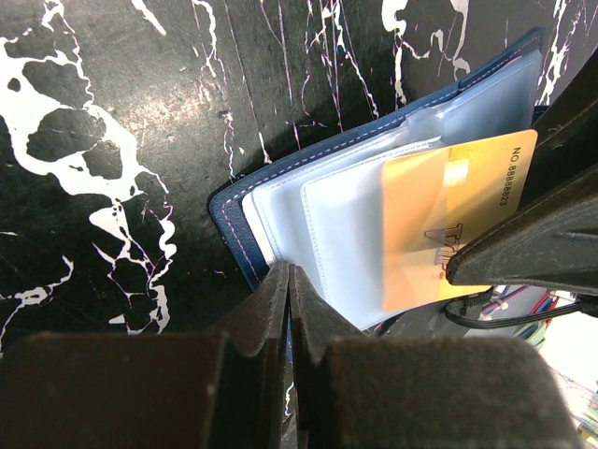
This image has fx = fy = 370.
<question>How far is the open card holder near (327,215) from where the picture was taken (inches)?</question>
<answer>5.4in</answer>
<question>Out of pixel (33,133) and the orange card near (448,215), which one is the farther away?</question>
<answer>the orange card near (448,215)</answer>
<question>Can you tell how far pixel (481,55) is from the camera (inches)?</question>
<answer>7.8in</answer>
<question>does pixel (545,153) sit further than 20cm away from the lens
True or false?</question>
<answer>false</answer>
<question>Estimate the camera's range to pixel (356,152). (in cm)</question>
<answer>13.1cm</answer>
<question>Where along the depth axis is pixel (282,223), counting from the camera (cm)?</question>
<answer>13.3cm</answer>
